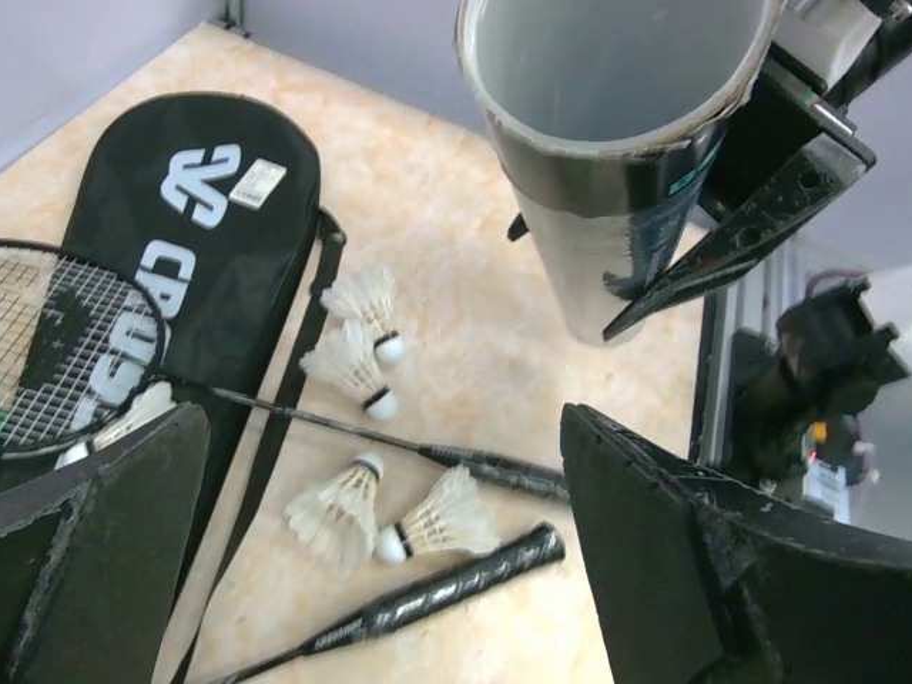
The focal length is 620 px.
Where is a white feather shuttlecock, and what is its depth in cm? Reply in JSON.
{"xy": [348, 499], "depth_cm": 41.7}
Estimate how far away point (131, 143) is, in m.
0.621
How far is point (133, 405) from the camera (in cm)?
42.9
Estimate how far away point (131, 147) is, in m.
0.618
